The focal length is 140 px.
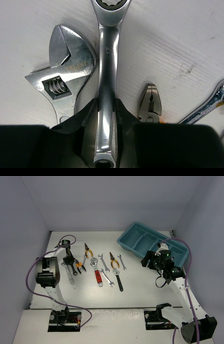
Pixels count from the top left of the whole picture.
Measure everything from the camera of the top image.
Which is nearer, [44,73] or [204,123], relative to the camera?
[44,73]

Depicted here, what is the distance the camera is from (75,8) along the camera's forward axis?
0.356 ft

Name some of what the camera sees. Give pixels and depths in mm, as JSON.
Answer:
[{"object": "tabletop", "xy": [168, 42], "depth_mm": 122}, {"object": "silver wrench", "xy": [107, 69], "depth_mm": 126}]

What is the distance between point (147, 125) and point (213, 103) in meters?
0.157

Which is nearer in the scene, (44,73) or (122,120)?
(122,120)

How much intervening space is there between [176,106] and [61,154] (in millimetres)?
141

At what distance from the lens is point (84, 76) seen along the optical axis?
0.411 ft

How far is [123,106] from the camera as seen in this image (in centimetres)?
11.6

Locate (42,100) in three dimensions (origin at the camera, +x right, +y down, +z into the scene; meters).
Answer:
(-0.074, 0.016, 0.147)

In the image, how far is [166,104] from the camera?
6.04 inches

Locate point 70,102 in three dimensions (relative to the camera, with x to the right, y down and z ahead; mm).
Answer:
(-41, 17, 140)

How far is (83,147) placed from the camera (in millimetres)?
65

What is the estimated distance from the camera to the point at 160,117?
0.531 ft

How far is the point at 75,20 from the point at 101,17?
2.2 cm

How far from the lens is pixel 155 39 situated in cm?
12.1

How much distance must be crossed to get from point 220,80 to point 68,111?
0.534 ft

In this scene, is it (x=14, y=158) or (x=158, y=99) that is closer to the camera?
(x=14, y=158)

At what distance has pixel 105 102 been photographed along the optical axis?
0.448ft
